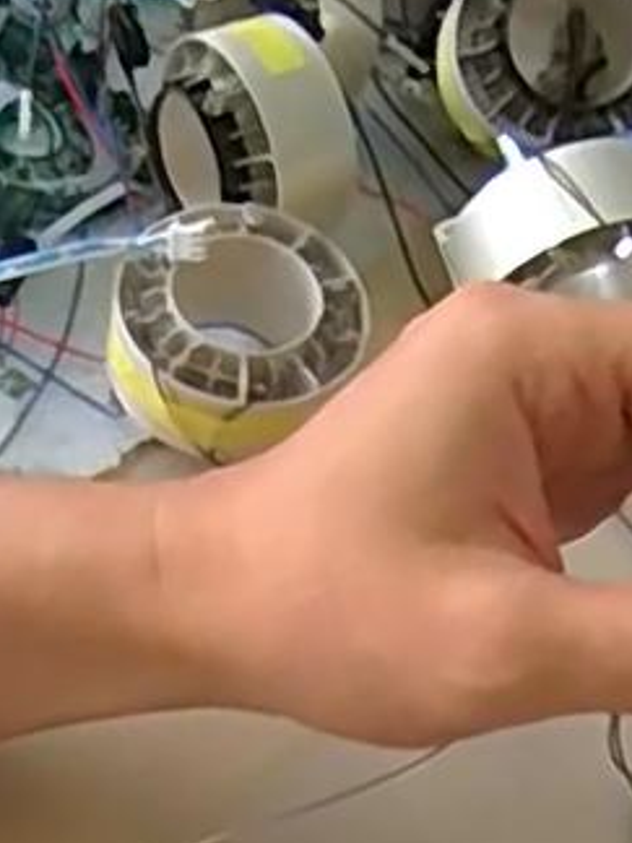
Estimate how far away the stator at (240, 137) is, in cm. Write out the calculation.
Opposite edges: (269, 14), (270, 208)
Physical size ≈ 5.6 cm
Size in pixels = √((270 − 269)² + (208 − 14)²) = 194 px
Focal length ≈ 1470 px
Depth = focal length × physical size / size in pixels = 1470 × 5.6 / 194 = 42.4 cm
